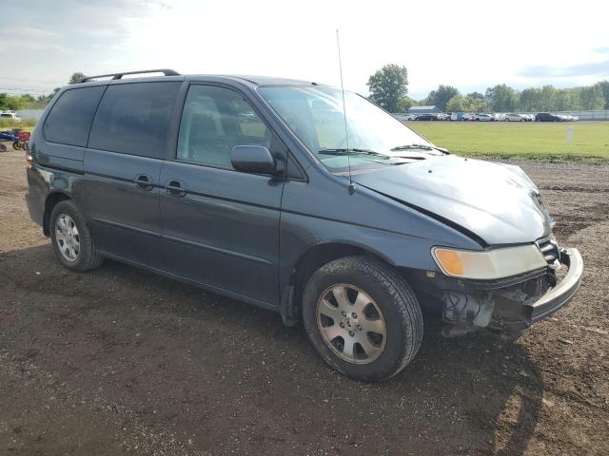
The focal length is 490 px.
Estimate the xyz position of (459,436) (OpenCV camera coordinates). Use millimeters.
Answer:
(825, 1115, 2600)

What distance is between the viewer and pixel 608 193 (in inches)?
346

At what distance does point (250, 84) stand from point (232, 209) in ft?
3.24

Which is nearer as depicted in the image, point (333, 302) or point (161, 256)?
point (333, 302)

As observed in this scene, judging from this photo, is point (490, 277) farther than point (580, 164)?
No

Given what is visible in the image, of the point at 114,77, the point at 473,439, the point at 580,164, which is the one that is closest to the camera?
the point at 473,439

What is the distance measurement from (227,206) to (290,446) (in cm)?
169

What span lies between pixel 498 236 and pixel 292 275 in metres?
1.33

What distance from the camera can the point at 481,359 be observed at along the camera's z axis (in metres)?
3.35

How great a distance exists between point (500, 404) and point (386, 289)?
96cm

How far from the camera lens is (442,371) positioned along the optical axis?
3207 millimetres

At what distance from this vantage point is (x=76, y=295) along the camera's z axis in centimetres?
453

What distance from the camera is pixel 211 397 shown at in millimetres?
2951

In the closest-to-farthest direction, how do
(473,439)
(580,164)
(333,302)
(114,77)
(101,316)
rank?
(473,439)
(333,302)
(101,316)
(114,77)
(580,164)

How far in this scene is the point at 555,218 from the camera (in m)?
7.04

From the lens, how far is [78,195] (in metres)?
4.76

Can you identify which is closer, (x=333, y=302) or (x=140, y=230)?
(x=333, y=302)

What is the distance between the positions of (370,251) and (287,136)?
100cm

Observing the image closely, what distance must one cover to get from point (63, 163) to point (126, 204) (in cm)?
115

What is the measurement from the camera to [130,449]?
2.52m

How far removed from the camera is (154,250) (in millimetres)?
4137

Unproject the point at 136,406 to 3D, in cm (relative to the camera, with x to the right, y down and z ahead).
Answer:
(-99, 105, 288)

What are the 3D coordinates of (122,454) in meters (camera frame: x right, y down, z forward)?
(-0.93, 1.16, 2.48)
